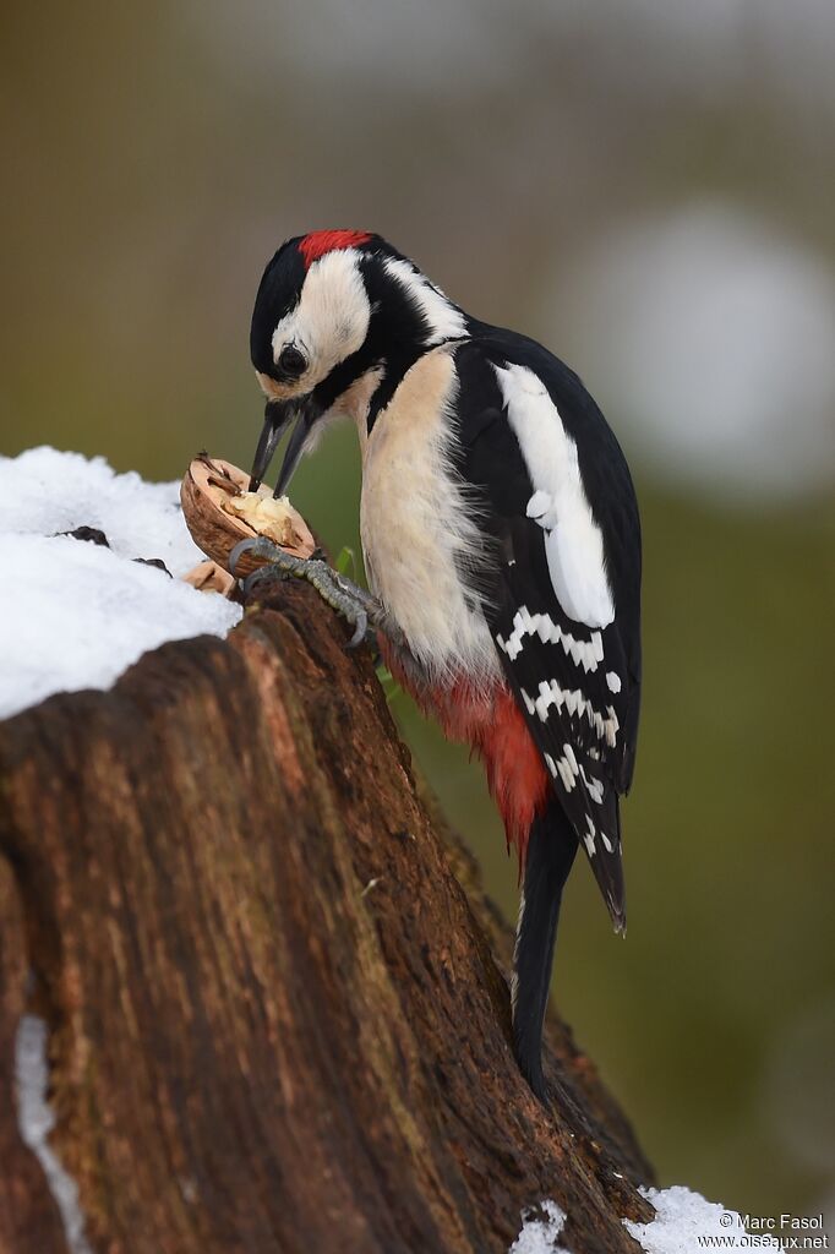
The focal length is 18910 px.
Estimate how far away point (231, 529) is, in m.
4.135
